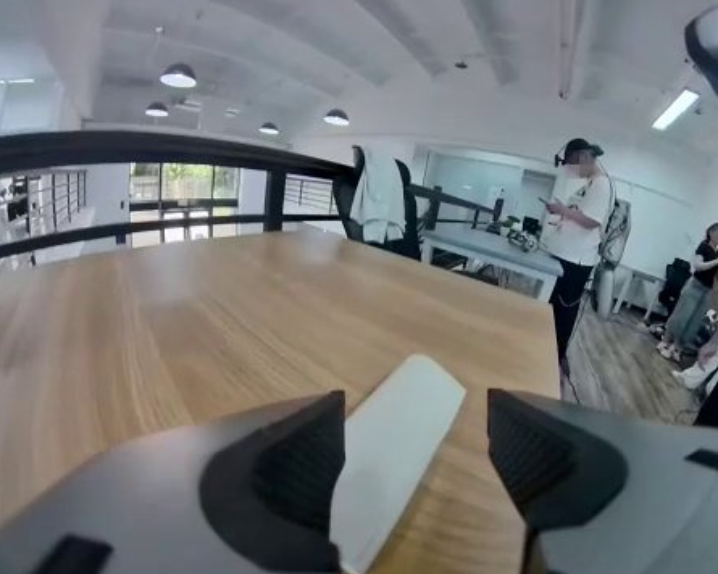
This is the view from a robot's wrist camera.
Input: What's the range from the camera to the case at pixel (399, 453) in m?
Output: About 0.14 m.
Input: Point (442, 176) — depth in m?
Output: I'd say 4.76 m.
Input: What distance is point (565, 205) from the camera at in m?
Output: It's roughly 1.11 m from the lens.
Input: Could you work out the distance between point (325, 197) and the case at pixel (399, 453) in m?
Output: Just about 6.27 m.
